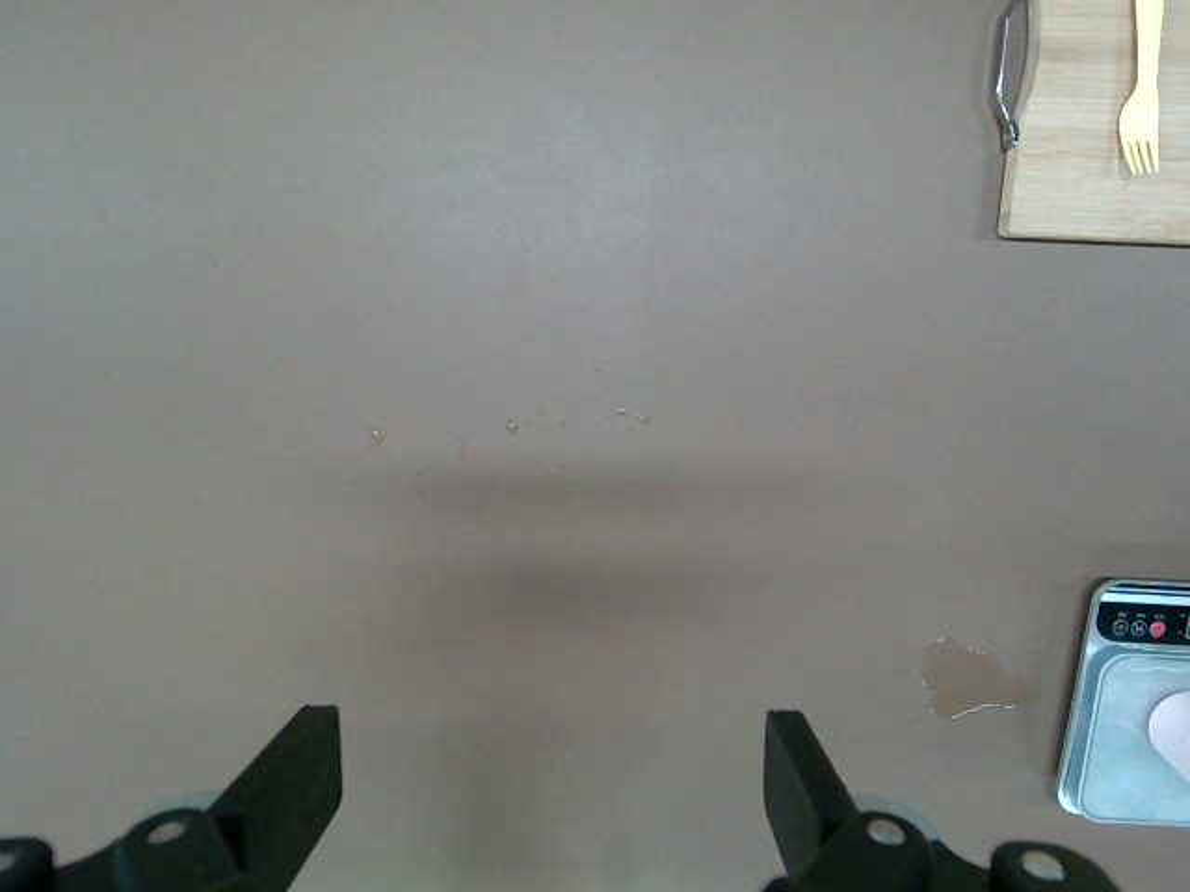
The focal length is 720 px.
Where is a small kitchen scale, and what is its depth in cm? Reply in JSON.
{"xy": [1125, 753], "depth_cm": 55.8}
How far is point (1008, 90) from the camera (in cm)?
49.9
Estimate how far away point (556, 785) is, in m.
0.600
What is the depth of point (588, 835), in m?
0.610
